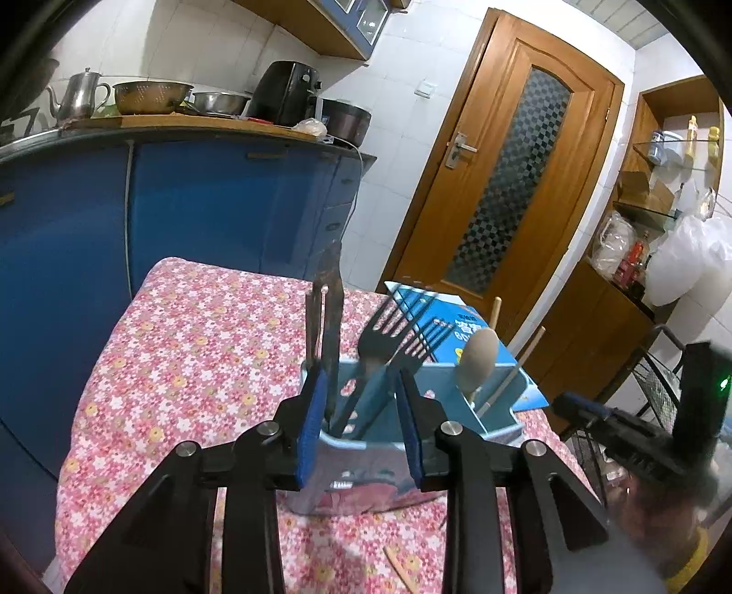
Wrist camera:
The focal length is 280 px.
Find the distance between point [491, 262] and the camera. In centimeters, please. 135.4 cm
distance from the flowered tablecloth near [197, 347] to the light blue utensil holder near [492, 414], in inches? 11.9 in
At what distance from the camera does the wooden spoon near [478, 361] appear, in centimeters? 18.8 cm
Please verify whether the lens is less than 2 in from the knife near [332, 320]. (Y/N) N
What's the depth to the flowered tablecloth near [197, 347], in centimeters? 25.3 cm
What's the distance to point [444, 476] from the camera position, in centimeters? 6.4 cm
